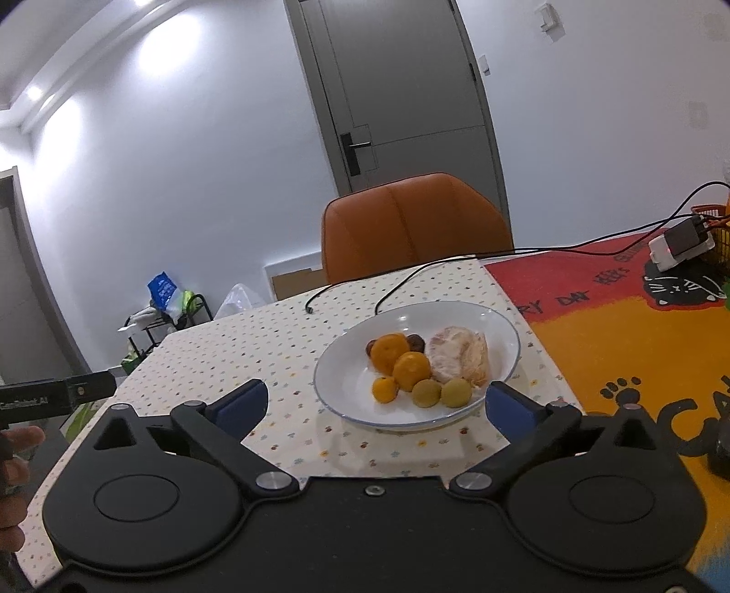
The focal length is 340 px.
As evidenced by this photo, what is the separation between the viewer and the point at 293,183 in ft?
5.581

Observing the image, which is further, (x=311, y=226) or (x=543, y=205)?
(x=311, y=226)

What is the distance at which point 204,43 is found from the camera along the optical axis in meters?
1.350

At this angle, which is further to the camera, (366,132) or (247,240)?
(247,240)

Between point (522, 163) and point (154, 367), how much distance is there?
1.569 m

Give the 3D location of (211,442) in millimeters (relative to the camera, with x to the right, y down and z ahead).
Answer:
(-38, 32, 67)

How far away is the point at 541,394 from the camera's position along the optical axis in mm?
272

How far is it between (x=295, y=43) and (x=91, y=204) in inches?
68.57

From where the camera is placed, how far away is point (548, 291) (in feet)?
1.475

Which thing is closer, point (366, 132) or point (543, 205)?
point (543, 205)

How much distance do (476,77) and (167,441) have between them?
193.3cm

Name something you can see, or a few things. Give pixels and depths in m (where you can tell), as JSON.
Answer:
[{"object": "white adapter", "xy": [680, 244]}, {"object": "small kumquat", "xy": [383, 390], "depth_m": 0.318}, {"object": "white plate", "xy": [347, 388], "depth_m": 0.346}]

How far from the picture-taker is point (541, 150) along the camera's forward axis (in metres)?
1.149

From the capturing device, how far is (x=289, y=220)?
1780mm

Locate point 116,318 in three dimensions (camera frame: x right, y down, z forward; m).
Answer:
(-1.955, 0.125, 2.031)

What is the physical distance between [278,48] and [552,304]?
1.840 meters

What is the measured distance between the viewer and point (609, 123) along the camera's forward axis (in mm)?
676

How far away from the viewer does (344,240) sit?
734mm
